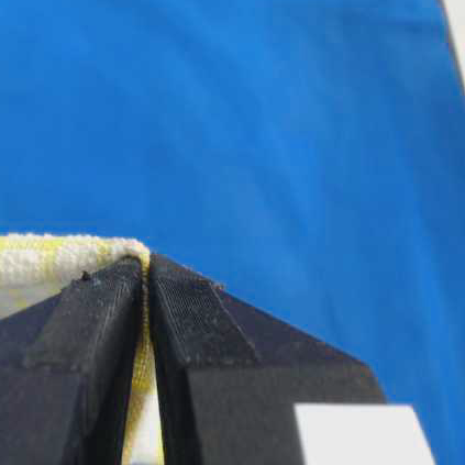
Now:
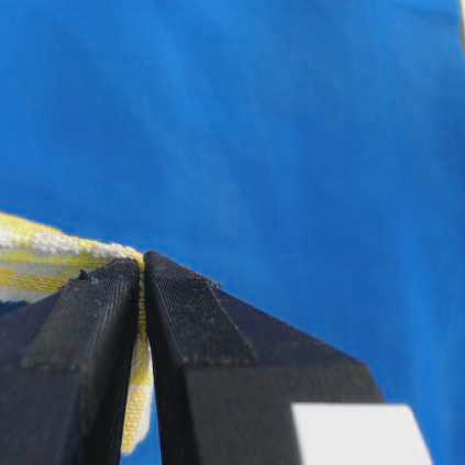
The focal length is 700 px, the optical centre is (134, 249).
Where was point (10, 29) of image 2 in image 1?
[93, 86]
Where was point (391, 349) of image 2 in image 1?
[437, 325]
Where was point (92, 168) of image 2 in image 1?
[169, 193]
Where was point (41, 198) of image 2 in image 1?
[130, 220]
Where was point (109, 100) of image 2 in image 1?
[177, 136]
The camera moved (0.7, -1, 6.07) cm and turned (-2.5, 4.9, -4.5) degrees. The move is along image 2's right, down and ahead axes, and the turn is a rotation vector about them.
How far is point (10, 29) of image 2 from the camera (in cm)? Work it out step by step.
In image 1: (93, 86)
Lens distortion: small
With the camera's turn undone = (93, 86) rotated by (2.5, -4.9, 4.5) degrees = (46, 47)
Disparity in x = 46 - 10 = 36 px
Pixels from centre = 46 - 134 = -88 px
Depth = (focal length × move right - pixels from centre × move ahead) / disparity = (700 × 0.7 - (-88) × 6.07) / 36 = (490 - (-534.16)) / 36 = 1024.16 / 36 = 28.4 cm
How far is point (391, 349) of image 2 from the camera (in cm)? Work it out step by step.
In image 1: (437, 325)
Lens distortion: small
With the camera's turn undone = (437, 325) rotated by (2.5, -4.9, 4.5) degrees = (362, 313)
Disparity in y = 313 - 349 = -36 px
Pixels from centre = 313 - 249 = 64 px
Depth = (focal length × move down - pixels from centre × move ahead) / disparity = (700 × (-1) - 64 × 6.07) / (-36) = (-700 - 388.48) / (-36) = -1088.48 / (-36) = 30.2 cm
